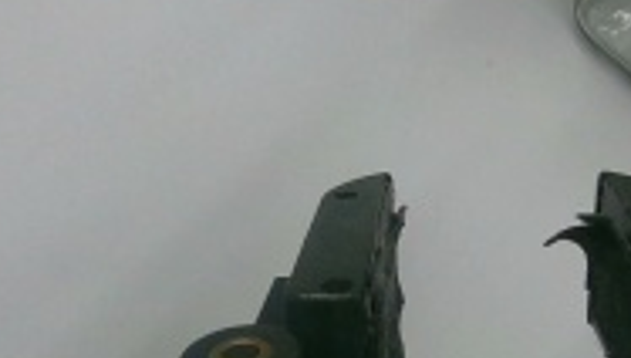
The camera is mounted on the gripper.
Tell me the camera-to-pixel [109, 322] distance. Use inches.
7.5

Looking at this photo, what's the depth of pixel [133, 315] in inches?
7.5

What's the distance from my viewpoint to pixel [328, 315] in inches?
3.1

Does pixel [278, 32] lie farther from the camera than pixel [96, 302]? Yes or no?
Yes.

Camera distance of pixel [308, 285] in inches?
3.2

